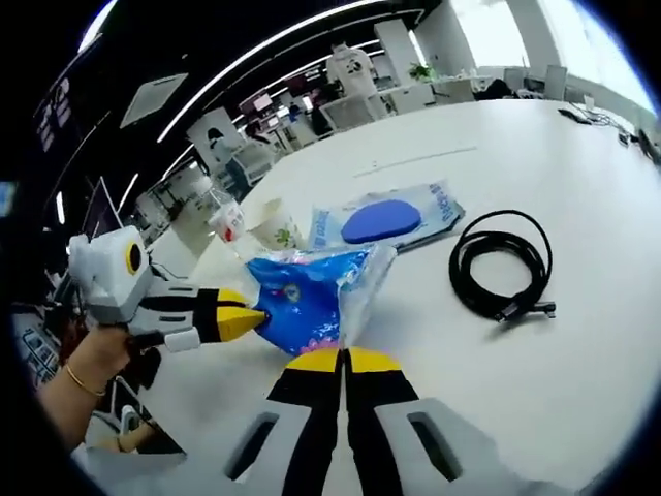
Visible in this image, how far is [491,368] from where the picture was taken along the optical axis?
4.82 inches

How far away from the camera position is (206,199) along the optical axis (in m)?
0.295

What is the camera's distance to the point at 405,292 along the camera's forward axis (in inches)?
8.38

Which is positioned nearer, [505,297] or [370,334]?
[505,297]

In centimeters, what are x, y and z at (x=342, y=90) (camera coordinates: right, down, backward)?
(2.2, -191.9, -207.5)

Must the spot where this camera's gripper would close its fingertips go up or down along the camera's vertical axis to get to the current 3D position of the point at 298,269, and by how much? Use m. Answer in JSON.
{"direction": "up", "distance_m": 0.041}

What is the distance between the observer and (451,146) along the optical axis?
41.1 cm

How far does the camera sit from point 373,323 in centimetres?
20.2

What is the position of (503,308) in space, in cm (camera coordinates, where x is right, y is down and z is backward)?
(13.5, 4.7, -13.9)

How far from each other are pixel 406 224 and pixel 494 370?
0.654 ft

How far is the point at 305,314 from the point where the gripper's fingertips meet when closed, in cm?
6.5

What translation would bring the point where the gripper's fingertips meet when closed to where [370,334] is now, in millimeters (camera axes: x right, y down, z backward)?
(17, 23, -68)

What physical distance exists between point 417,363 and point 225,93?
662.6cm

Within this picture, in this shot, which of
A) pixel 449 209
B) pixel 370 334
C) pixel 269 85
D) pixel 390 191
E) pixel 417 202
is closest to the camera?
pixel 370 334

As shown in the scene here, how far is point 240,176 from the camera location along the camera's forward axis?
2835mm

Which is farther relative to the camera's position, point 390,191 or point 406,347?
point 390,191

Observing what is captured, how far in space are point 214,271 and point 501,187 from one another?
1.916ft

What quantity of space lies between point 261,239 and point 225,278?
16.3cm

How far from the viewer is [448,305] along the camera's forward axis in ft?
0.596

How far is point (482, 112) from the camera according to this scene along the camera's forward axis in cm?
54.4

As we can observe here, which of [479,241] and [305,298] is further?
[479,241]

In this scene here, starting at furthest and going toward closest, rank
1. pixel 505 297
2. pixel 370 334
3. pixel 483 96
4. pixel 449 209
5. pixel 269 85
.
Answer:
1. pixel 269 85
2. pixel 483 96
3. pixel 449 209
4. pixel 370 334
5. pixel 505 297

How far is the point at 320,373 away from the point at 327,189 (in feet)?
1.447

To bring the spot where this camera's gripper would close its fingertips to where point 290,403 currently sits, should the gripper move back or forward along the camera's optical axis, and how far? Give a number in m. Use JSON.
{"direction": "back", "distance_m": 0.070}

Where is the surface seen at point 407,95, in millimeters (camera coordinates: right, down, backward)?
(898, -2097, -2274)

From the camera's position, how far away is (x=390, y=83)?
4.154 meters
